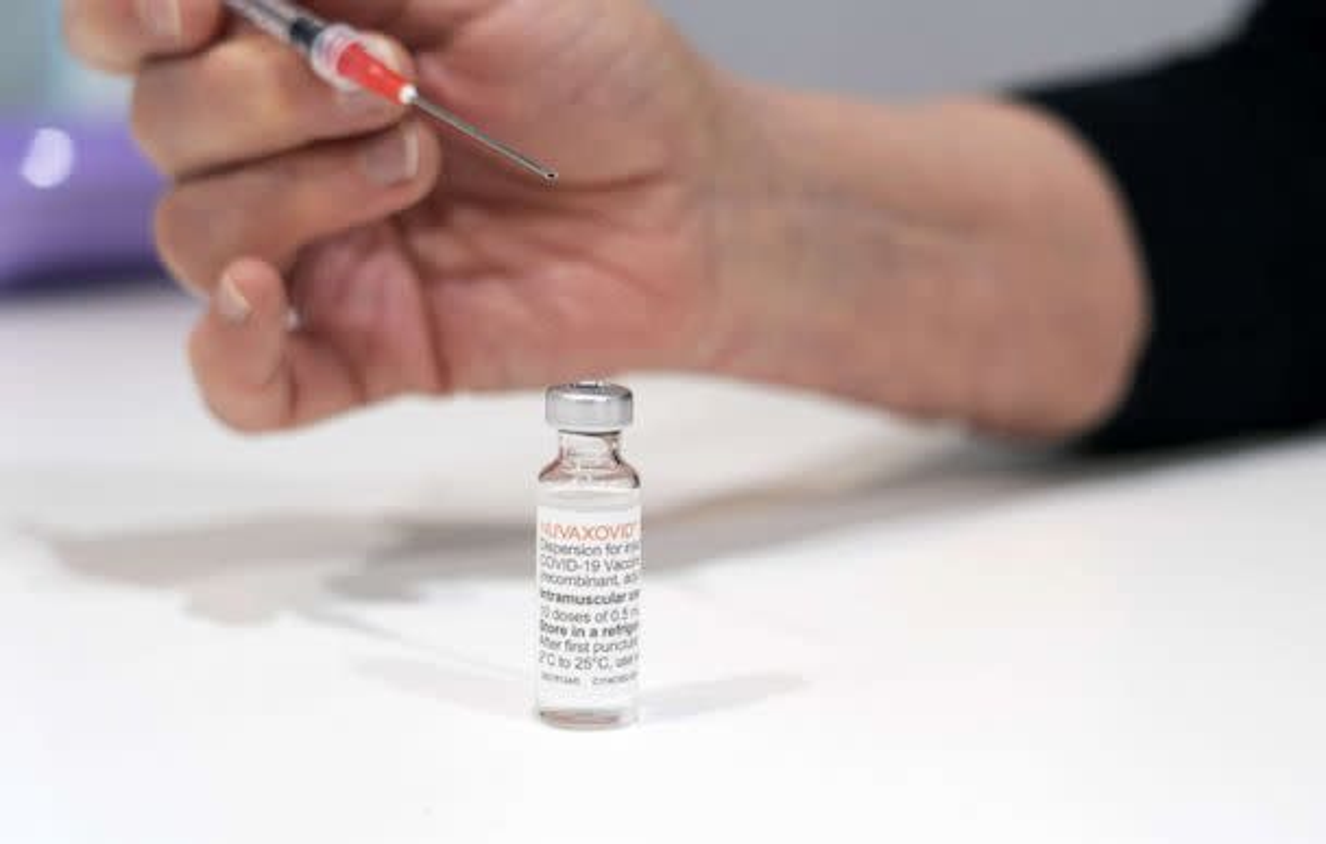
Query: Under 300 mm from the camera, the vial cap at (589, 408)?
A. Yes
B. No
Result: B.
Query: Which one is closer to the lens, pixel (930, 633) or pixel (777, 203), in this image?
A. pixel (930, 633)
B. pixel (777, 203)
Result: A.
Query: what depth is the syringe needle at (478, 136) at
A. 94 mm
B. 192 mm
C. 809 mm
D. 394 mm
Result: D.
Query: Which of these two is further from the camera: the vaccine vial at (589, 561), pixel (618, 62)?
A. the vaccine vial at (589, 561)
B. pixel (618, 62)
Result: B.
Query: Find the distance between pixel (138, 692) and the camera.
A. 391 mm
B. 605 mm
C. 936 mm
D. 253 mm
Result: A.
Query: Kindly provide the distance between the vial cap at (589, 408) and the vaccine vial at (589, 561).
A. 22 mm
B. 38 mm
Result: A.
